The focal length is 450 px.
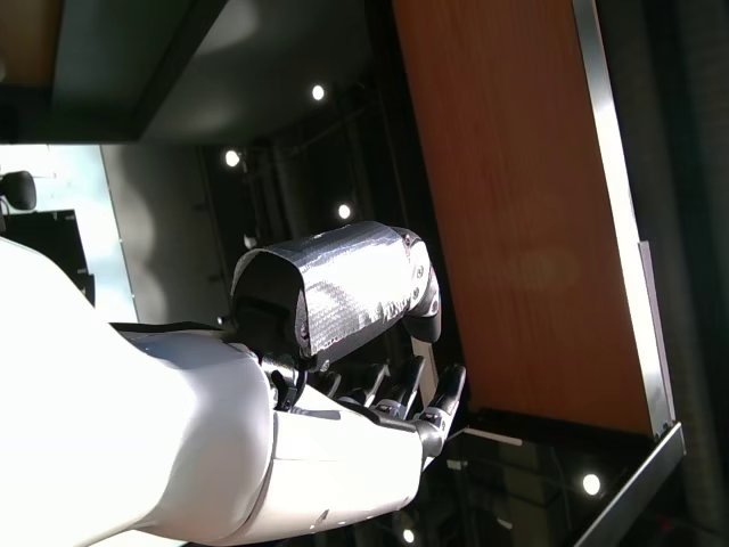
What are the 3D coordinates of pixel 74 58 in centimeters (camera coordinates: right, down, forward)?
(-212.9, -157.8, 320.6)

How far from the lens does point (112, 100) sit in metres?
3.774

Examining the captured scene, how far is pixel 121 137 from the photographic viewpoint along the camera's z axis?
406.1cm

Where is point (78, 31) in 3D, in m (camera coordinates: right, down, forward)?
(-1.941, -1.639, 2.959)

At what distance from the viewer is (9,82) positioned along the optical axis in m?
3.533

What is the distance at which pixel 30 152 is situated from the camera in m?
3.730

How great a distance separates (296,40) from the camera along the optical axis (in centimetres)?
305.7

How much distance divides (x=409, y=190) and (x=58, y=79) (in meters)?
3.960

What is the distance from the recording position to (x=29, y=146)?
12.215ft

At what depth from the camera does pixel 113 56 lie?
3.248m

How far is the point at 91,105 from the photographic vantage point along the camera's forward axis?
379.7 cm

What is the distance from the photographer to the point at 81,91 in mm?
3583

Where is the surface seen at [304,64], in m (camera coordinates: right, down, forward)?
(-0.477, -1.585, 3.325)
